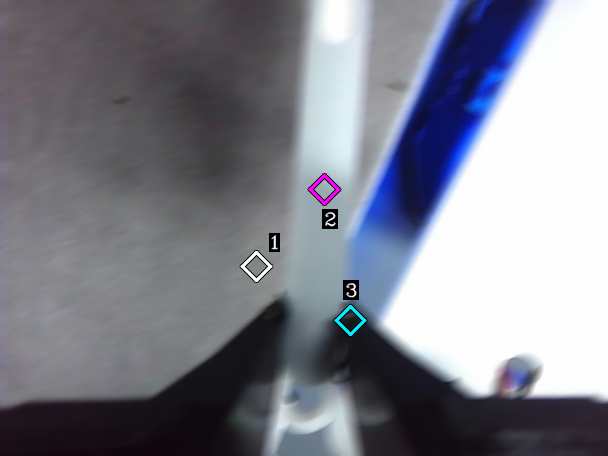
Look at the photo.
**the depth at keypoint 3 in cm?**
11.5 cm

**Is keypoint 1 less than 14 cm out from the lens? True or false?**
false

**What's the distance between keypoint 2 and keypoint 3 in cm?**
3.6 cm

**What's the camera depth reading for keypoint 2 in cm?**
11.6 cm

